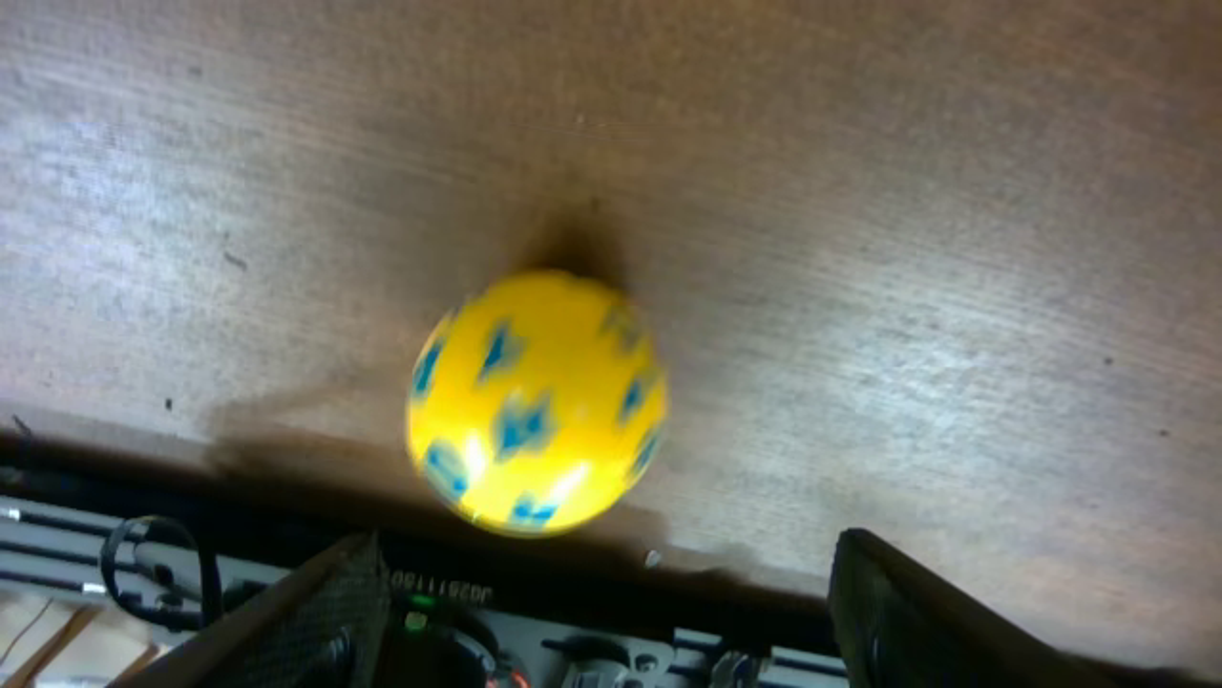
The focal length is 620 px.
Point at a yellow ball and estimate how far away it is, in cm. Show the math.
Position in the image: (537, 402)
Edge pixels: (468, 304), (605, 509)
Size in the image = sqrt((605 - 468)^2 + (509 - 304)^2) = 247 px
True size: about 5.8 cm
Depth = focal length * true size / size in the image = 620 * 5.8 / 247 = 14.6 cm
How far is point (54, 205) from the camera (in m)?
0.169
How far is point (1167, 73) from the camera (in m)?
0.143
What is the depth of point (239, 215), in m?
0.169
